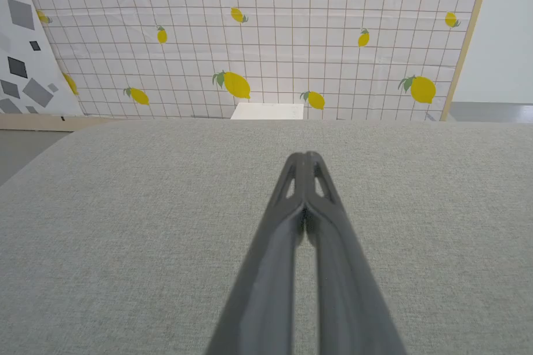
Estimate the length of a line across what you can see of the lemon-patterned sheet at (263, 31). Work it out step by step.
Real size ≈ 126.0 cm
Endpoints: (46, 31), (467, 31)
Apparent size = 467 − 46 = 421 px
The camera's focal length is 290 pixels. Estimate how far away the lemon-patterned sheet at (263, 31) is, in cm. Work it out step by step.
Distance from the camera = focal length × real size ÷ apparent size = 290 × 126.0 ÷ 421 = 86.8 cm
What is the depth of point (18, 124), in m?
1.081
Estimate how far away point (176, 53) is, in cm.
88.5
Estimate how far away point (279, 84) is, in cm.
92.3
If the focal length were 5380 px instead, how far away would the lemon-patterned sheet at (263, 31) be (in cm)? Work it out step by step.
Distance from the camera = focal length × real size ÷ apparent size = 5380 × 126.0 ÷ 421 = 1610.2 cm
